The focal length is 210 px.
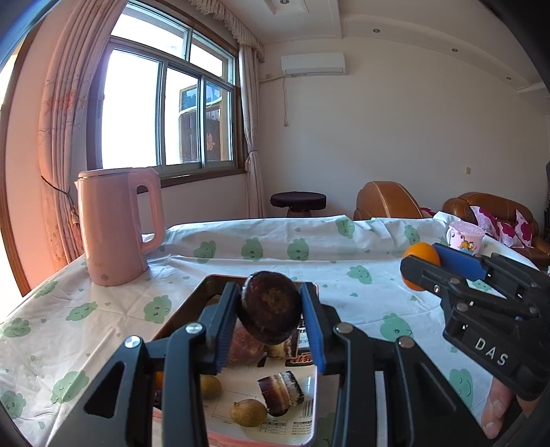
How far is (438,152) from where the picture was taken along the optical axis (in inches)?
71.70

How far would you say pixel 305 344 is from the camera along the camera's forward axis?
8.14 inches

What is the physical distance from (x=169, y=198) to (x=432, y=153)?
2856mm

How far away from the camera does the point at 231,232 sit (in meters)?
0.44

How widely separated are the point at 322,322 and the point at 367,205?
1.80m

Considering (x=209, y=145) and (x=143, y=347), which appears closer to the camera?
(x=143, y=347)

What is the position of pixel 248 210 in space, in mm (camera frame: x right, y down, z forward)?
(-241, -294, 2465)

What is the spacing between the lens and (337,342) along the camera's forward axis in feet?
0.24

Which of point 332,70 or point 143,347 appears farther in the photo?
point 332,70

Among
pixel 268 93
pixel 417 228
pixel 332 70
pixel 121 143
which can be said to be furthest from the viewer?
pixel 268 93

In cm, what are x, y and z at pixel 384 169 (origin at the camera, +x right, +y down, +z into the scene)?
(138.6, -79.3, 215.7)

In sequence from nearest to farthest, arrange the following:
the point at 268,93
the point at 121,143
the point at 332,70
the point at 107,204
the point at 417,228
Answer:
the point at 107,204 < the point at 417,228 < the point at 121,143 < the point at 332,70 < the point at 268,93

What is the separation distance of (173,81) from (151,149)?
647mm

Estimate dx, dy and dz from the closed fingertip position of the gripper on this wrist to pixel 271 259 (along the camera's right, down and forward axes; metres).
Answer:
(0.005, 0.013, 0.281)

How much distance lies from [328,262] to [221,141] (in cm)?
213.4

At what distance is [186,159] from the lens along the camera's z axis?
1.62 metres

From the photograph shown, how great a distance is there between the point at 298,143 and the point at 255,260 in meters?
2.33

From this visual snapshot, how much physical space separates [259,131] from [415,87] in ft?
7.12

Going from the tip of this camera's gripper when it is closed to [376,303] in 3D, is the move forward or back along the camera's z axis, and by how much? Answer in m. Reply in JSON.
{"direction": "forward", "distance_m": 0.137}

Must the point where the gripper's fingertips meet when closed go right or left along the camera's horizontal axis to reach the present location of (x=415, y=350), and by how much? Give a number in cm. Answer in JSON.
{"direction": "right", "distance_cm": 5.5}

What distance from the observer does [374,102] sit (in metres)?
1.92

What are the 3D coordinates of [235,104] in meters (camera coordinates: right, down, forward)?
(-0.384, -1.507, 2.058)

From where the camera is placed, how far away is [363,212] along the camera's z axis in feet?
5.94

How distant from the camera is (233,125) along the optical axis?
212.5 centimetres

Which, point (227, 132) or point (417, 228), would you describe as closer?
point (417, 228)

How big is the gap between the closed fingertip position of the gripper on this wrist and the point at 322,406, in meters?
0.12

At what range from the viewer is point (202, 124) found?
1647 millimetres
